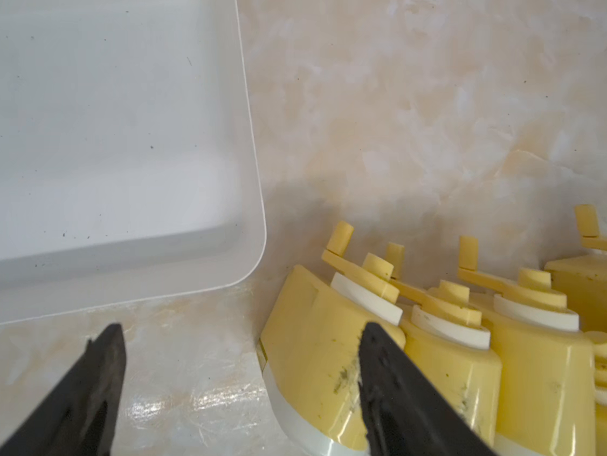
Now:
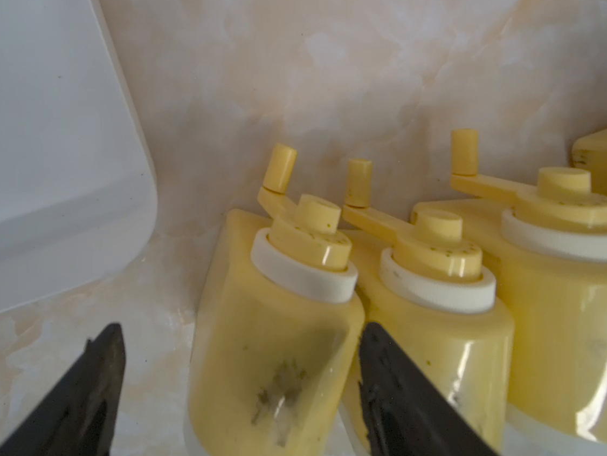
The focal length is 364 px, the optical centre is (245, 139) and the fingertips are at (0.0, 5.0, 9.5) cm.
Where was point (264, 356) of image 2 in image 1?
[346, 346]
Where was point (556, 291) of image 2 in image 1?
[528, 345]
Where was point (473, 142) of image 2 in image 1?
[474, 246]
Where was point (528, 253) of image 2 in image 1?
[511, 320]
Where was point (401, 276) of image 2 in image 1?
[429, 318]
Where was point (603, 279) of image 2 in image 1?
[557, 340]
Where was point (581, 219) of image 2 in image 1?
[544, 300]
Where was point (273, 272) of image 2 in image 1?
[350, 294]
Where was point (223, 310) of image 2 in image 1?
[314, 317]
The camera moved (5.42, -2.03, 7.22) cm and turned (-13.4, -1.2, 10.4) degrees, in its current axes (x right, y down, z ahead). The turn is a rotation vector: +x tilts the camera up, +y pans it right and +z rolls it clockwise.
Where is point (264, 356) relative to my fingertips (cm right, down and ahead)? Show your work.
Match in image 1: (346, 346)
Lens distortion: small
With the camera's turn undone = (346, 346) rotated by (13.4, 1.2, -10.4) degrees = (370, 227)
Parallax in y = 227 - 356 = -129 px
Pixels from centre = 227 - 139 = 88 px
Depth = (focal length · move down - pixels from centre · move ahead) / parallax = (364 · (-2.03) - 88 · 7.22) / (-129) = (-738.92 - 635.36) / (-129) = -1374.28 / (-129) = 10.7 cm
Right of the camera ≈ 0.5 cm
Down from the camera ≈ 6.0 cm
Offset = (right, down, depth) - fingertips = (0.5, 6.0, 10.7) - (0.0, 5.0, 9.5) = (0.5, 1.0, 1.2) cm
Is that point where the fingertips would close? maybe
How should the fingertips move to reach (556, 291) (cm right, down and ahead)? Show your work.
Match in image 1: (528, 345)
Lens distortion: small, but non-square pixels can throw off triangulation
Depth ≈ 11.2 cm
Right of the camera ≈ 9.6 cm
Down from the camera ≈ 4.4 cm
Offset = (right, down, depth) - fingertips = (9.6, 4.4, 11.2) - (0.0, 5.0, 9.5) = (9.6, -0.6, 1.7) cm
Is that point where the fingertips would close? no
